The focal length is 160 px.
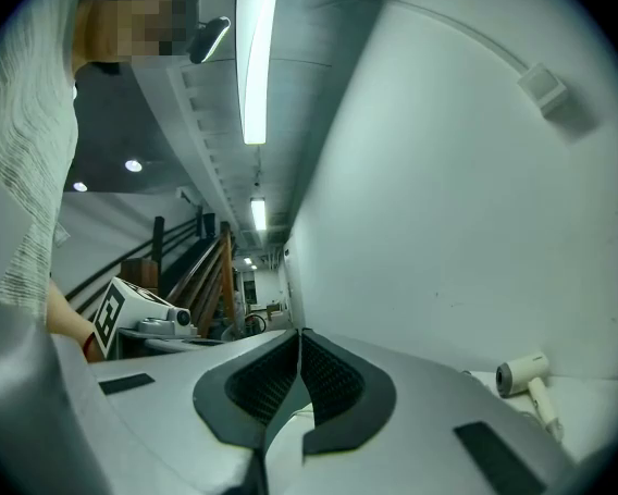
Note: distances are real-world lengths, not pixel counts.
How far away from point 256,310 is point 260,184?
3583 mm

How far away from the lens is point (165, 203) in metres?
2.641

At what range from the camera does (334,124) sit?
101.4 centimetres

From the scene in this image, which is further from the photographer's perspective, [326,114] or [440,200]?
[326,114]

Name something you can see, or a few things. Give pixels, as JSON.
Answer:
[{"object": "hair dryer", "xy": [524, 375]}]

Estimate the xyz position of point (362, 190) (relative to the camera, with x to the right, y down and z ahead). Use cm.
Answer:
(29.3, -30.5, 84.0)

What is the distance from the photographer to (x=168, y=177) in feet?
7.761

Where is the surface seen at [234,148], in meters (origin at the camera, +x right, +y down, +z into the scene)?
(-0.820, -1.100, 1.548)

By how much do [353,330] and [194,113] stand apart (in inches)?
87.15

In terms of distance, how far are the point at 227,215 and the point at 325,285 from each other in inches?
80.79

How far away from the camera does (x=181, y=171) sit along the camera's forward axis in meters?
2.333

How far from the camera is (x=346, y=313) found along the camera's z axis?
45.86 inches

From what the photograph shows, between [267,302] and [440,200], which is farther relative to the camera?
[267,302]

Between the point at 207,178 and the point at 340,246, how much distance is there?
64.73 inches

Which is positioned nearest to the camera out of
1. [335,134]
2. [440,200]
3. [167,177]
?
[440,200]

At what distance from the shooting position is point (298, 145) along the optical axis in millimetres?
1695

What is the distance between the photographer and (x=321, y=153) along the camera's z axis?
1.328 meters

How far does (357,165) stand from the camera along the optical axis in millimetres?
848
